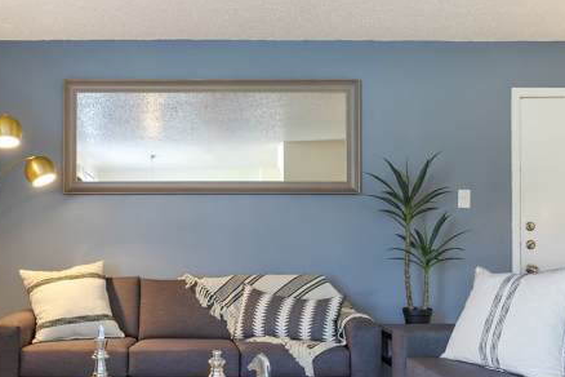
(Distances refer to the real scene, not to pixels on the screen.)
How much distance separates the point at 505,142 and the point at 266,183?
1.56 metres

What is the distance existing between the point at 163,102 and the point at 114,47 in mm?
478

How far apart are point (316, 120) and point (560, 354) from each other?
2.08 meters

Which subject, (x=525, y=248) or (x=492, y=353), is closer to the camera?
(x=492, y=353)

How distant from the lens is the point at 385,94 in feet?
14.0

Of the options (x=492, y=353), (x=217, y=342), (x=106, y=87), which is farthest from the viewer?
(x=106, y=87)

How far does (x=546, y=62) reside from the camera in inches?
175

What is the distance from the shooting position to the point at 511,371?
8.93ft

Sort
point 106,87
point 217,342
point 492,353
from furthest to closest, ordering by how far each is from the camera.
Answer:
point 106,87 > point 217,342 > point 492,353

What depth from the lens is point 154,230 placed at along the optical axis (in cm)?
398

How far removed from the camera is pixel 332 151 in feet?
13.8

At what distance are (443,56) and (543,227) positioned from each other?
128 cm

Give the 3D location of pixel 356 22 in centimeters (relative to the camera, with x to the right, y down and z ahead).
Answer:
(41, -96, 393)

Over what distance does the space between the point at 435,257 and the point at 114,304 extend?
2017 millimetres

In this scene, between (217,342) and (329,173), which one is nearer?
(217,342)

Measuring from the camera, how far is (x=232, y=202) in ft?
13.3

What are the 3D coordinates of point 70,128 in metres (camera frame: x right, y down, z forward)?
(-1.36, -0.38, 3.93)

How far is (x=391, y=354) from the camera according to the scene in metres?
3.21

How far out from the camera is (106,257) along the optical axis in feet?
12.8

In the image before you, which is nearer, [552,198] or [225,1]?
[225,1]

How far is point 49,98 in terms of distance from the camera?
13.0ft

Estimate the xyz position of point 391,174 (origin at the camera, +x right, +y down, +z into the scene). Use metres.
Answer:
(0.68, -0.08, 4.24)

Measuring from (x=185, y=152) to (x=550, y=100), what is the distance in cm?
237
